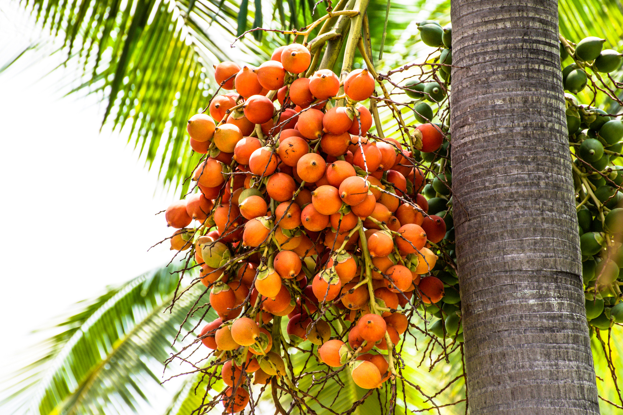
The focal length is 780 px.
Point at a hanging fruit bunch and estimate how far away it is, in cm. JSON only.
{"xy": [321, 218], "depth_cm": 104.4}
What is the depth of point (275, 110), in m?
1.153
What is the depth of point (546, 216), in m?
1.066
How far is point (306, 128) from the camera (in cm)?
105.9
